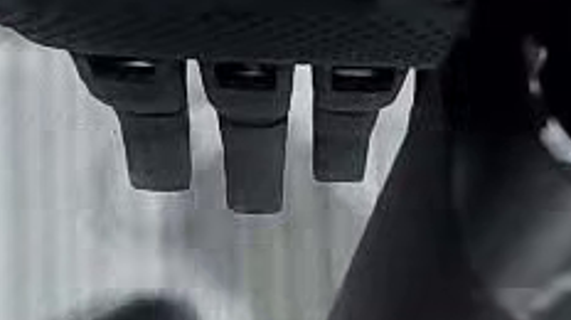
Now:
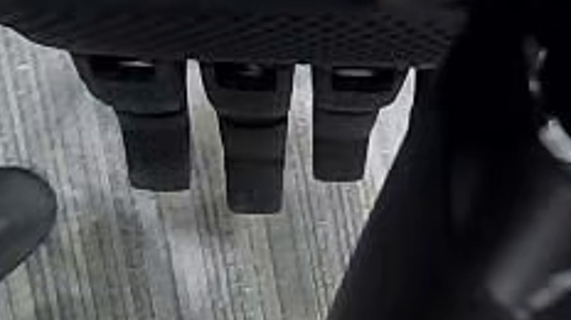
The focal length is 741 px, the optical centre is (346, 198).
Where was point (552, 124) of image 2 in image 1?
on the gripper
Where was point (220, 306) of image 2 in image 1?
out of view
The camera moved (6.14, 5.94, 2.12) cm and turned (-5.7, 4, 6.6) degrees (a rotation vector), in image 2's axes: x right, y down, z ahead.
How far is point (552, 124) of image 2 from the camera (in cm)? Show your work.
Same point in image 1: it moves with the camera, so can't triangulate
Estimated depth ≈ 5.7 cm
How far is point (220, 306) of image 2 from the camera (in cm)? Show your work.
Same point in image 1: out of view, so can't triangulate
Estimated depth ≈ 62.3 cm
